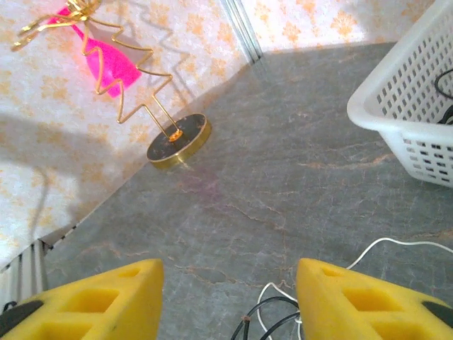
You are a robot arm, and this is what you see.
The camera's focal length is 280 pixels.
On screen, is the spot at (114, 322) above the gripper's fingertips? no
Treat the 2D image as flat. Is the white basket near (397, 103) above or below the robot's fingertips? above
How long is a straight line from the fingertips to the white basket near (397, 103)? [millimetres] 266
